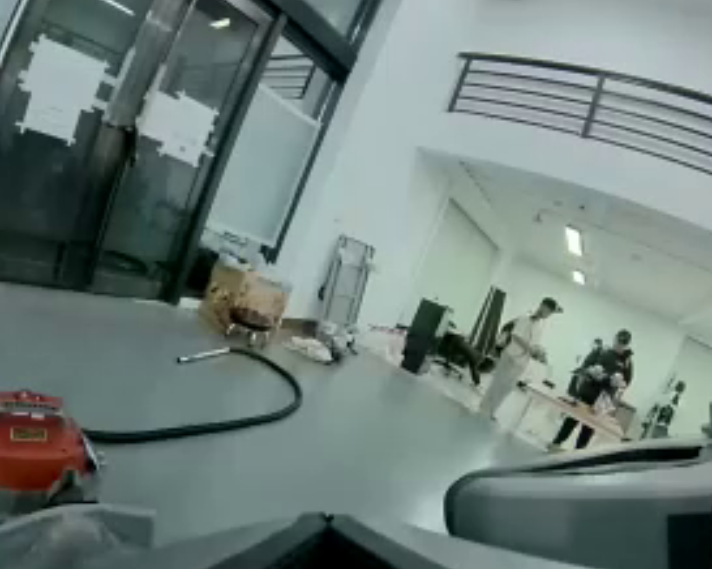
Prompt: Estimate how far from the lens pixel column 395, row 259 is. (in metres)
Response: 5.005

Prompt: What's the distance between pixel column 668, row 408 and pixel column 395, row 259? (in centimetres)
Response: 630.7

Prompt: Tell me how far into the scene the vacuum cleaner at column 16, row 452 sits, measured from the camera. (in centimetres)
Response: 46.4

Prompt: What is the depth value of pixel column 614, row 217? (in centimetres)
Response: 435.4

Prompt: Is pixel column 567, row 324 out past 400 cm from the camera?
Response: yes

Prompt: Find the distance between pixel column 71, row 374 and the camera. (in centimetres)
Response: 142.5

